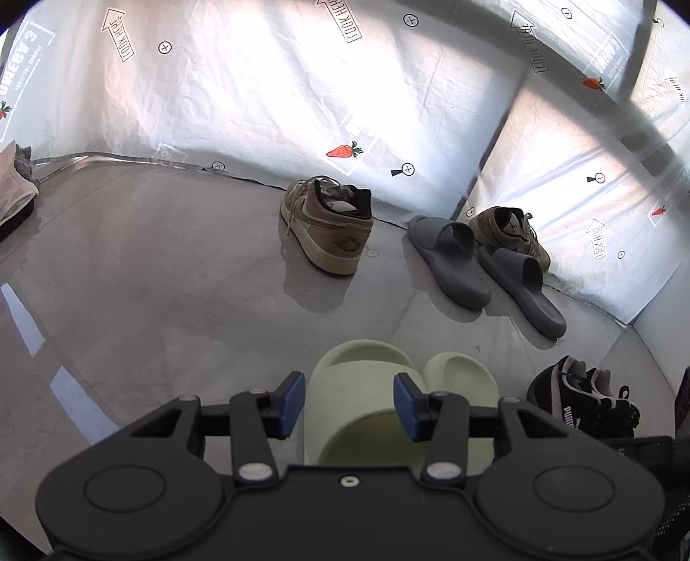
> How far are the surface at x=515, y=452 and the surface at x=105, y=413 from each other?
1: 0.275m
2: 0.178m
1
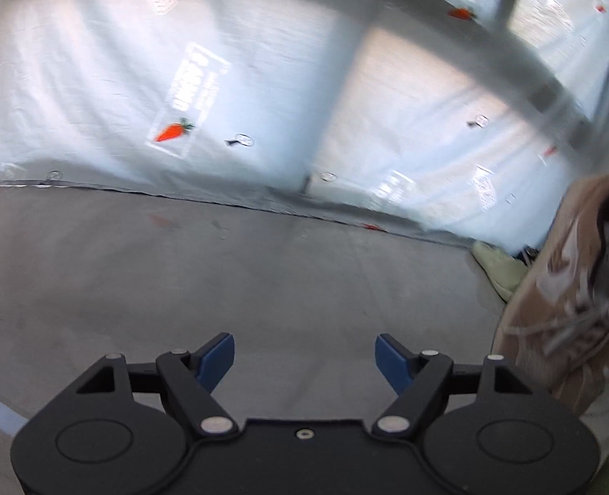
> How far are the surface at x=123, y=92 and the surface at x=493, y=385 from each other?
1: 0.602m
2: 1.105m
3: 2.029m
1
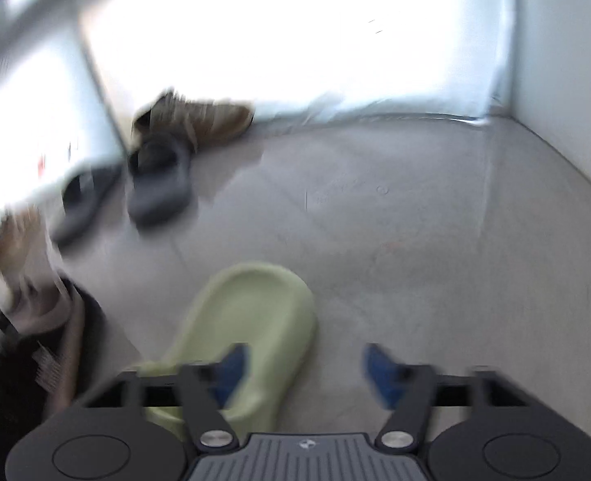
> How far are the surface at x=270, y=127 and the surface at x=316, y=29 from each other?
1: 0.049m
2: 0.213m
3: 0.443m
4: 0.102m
2
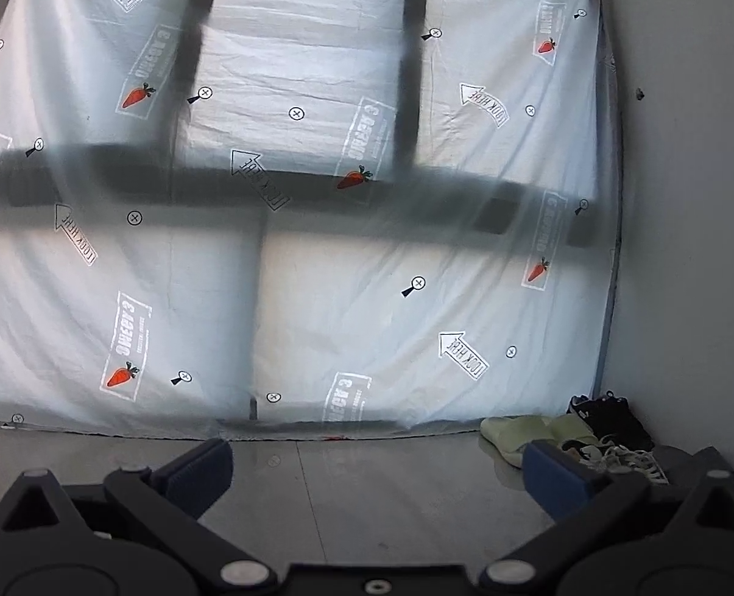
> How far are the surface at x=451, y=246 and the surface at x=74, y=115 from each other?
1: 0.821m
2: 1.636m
1
